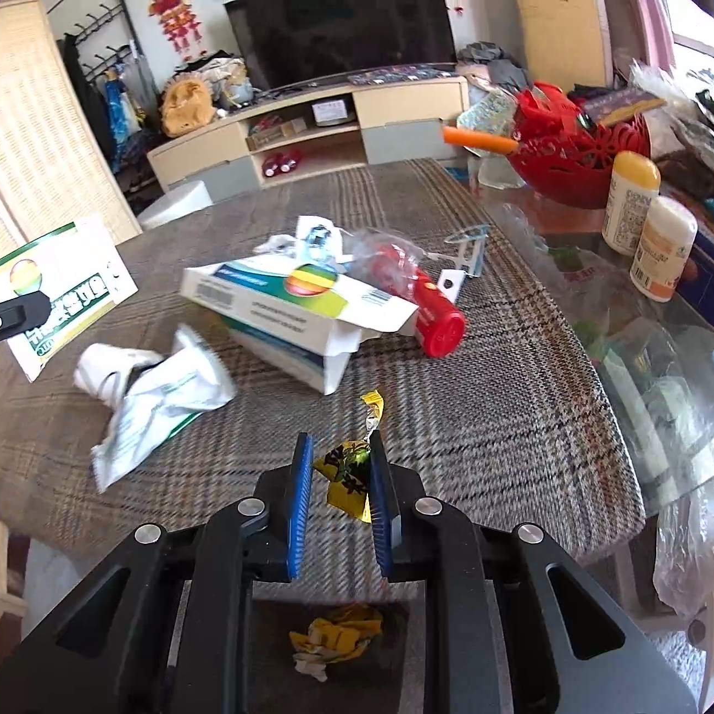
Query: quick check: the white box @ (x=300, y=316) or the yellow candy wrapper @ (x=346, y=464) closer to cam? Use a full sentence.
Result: In this photo, of the white box @ (x=300, y=316) and the yellow candy wrapper @ (x=346, y=464), the one closer to the camera is the yellow candy wrapper.
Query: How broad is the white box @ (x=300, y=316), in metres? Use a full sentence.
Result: The span of the white box @ (x=300, y=316) from edge to edge is 0.069 metres.
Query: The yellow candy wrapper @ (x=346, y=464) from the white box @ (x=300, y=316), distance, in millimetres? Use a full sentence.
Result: Taking depth into account, the yellow candy wrapper @ (x=346, y=464) and the white box @ (x=300, y=316) are 104 millimetres apart.
